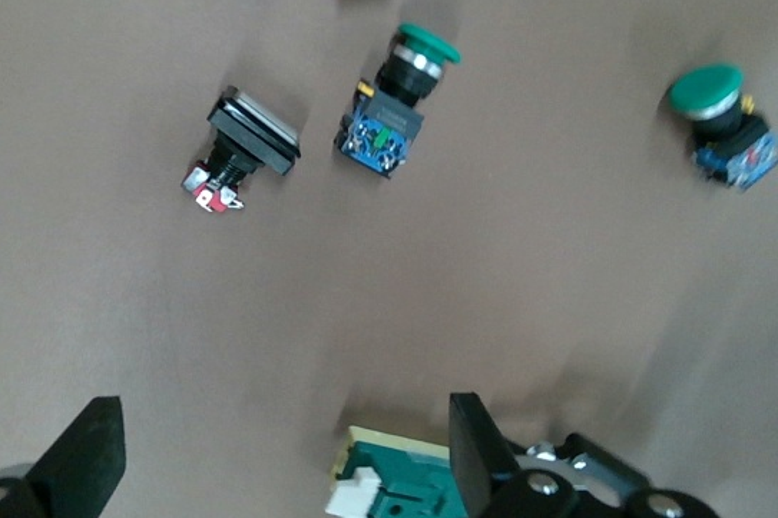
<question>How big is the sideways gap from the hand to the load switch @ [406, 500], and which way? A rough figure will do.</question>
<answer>right: 0.07 metres</answer>
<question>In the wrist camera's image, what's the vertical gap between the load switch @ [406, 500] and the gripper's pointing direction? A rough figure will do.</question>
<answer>down: 0.15 metres</answer>
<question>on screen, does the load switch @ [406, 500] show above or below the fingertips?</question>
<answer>below</answer>
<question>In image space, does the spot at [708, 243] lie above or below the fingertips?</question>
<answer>above</answer>
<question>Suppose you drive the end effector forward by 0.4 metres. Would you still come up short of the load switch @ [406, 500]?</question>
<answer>no</answer>
